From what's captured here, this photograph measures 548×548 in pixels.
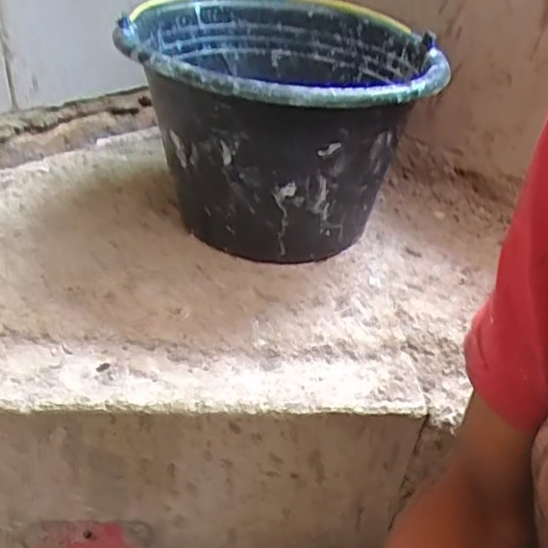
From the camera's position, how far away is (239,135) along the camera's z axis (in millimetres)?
515

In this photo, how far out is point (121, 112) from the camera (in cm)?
107.6

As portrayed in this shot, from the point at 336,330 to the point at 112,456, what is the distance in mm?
210

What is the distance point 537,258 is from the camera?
286mm

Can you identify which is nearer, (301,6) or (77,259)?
(77,259)

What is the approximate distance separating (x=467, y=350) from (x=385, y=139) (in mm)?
252

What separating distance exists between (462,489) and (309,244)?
0.992 ft

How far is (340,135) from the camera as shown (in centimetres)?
50.8

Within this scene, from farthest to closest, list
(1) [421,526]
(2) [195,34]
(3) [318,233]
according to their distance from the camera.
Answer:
(2) [195,34], (3) [318,233], (1) [421,526]

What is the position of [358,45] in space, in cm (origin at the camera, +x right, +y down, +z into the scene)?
(9.2, -24.6, 67.6)

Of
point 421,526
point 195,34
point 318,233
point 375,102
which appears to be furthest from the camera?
point 195,34

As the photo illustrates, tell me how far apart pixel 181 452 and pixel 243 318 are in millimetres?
128

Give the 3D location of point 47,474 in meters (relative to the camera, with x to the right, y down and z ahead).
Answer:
(-0.179, 0.160, 0.489)

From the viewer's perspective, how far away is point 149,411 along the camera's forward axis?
1.486 ft

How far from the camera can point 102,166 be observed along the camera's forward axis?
772 millimetres

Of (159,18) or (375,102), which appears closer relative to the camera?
(375,102)

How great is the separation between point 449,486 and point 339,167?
0.290 m

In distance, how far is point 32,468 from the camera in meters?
0.483

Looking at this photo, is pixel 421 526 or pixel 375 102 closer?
pixel 421 526

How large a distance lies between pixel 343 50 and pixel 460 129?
15.7 cm

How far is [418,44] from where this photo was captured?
24.27 inches

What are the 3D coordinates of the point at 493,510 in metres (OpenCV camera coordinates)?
(0.133, 0.143, 0.350)

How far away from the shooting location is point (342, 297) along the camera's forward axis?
22.58 inches
